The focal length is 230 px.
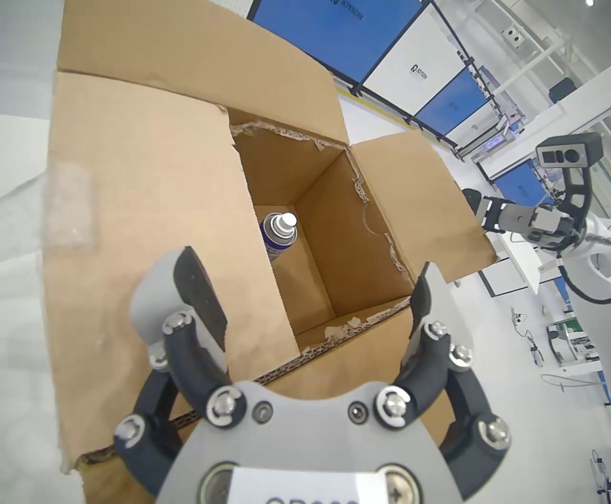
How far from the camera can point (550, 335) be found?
321.0 cm

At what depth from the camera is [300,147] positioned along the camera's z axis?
29.0cm

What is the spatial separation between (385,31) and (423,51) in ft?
1.98

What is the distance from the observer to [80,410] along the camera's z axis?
8.9 centimetres

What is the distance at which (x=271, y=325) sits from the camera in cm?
15.1

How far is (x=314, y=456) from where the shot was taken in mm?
53

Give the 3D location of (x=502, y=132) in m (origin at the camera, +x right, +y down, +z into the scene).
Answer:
(3.709, -2.335, 4.181)

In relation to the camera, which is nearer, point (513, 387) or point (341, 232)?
point (341, 232)

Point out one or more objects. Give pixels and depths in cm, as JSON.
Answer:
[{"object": "box", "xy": [142, 190], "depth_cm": 13.7}, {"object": "can", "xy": [277, 236], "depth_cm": 26.3}]

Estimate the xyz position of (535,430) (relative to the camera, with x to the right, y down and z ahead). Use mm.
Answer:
(2282, 1817, 2049)

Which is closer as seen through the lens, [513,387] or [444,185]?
[444,185]

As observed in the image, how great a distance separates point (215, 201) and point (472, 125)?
210.18 inches

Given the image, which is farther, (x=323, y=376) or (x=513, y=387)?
(x=513, y=387)

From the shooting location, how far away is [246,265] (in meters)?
0.16

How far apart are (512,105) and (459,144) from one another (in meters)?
1.42

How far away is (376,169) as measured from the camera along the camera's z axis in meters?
0.33

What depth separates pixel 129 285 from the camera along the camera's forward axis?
116 mm

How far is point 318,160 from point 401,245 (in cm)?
16.6
